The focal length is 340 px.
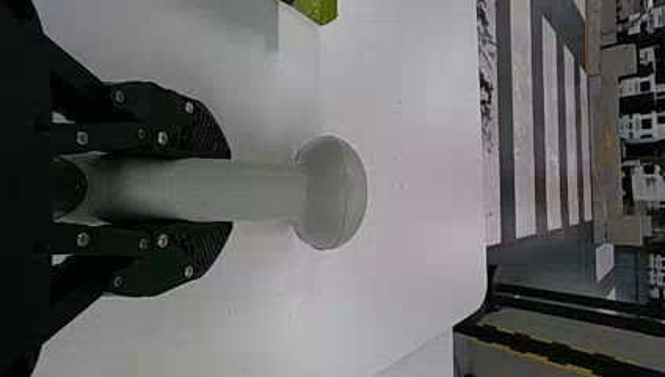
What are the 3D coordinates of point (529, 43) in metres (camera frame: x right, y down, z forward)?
(1.805, -1.356, 3.187)

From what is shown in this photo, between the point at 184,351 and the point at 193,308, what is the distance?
25mm

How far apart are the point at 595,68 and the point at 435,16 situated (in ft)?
20.544

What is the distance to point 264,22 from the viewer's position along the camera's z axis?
0.248m

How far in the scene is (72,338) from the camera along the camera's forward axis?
0.165m

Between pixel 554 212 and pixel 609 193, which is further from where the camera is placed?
pixel 609 193

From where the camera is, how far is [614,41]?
5.242m

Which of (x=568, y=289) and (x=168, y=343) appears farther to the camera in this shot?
(x=568, y=289)

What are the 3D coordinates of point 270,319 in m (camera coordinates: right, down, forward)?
(-0.049, 0.096, 0.246)

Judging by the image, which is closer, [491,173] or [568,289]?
[491,173]

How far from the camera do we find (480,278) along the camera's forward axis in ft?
1.646

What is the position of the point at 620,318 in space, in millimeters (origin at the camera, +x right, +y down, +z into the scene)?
(1355, 629, 1621)

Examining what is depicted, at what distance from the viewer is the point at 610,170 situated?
568.1cm

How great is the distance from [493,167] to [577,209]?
2.850 m

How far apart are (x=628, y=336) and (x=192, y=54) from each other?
2.471 meters

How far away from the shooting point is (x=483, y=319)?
2.149 metres

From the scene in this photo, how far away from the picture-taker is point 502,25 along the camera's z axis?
8.895ft

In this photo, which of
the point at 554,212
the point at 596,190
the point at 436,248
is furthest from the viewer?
the point at 596,190

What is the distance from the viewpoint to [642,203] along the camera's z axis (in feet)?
23.035

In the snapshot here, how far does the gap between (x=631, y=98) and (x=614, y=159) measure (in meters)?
2.235

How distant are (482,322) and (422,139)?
211.5 cm

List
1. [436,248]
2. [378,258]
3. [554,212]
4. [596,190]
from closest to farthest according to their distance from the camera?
[378,258] → [436,248] → [554,212] → [596,190]

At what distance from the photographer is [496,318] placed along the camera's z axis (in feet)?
7.064
